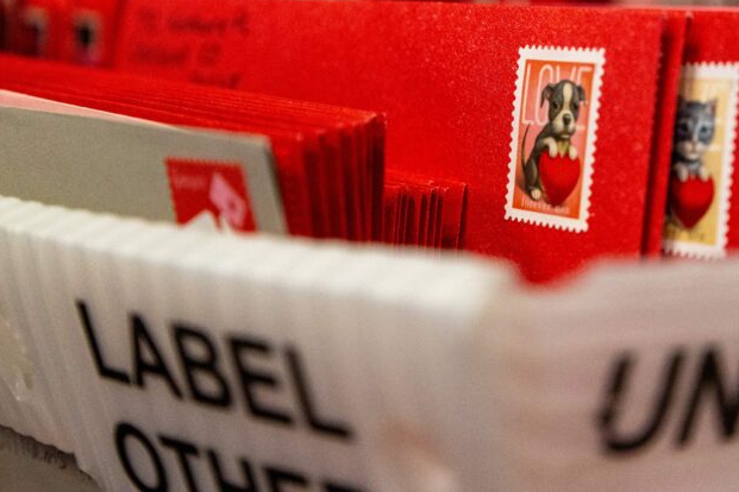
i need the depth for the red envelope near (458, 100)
About 461 mm.
